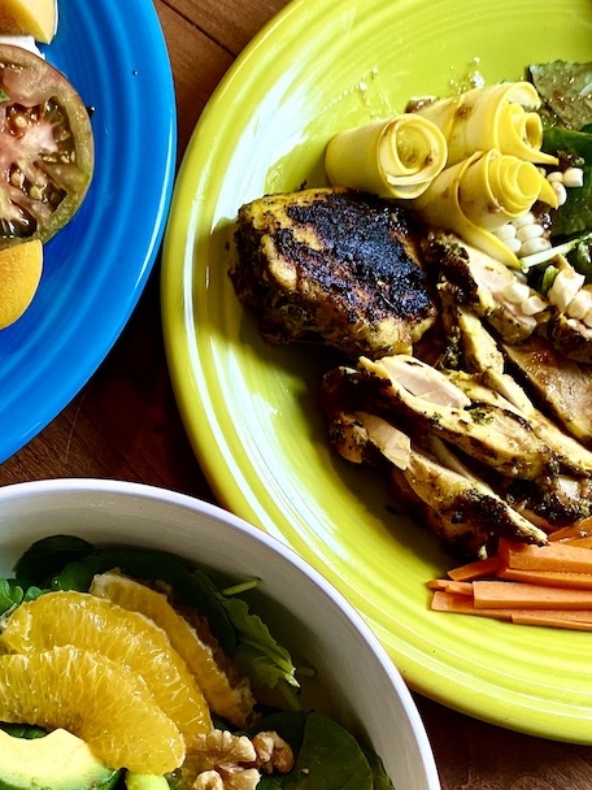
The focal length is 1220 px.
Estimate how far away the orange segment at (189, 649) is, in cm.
32.2
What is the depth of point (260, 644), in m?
0.325
